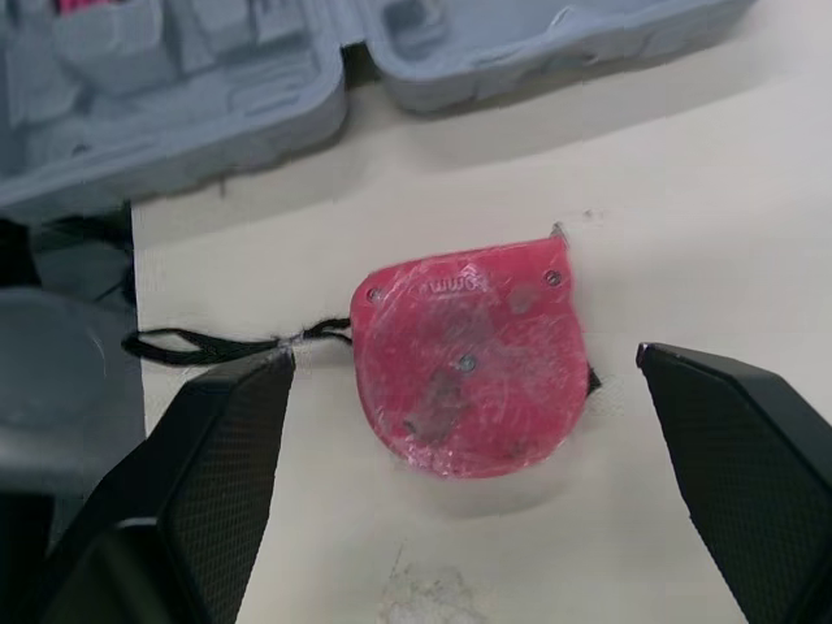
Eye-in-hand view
Judging by the image, how wide do you think the tape measure @ <475, 352> is? Use millimetres.
54 mm
How far is the tape measure @ <475, 352> from me, looking through this camera? Use millimetres.
121 mm
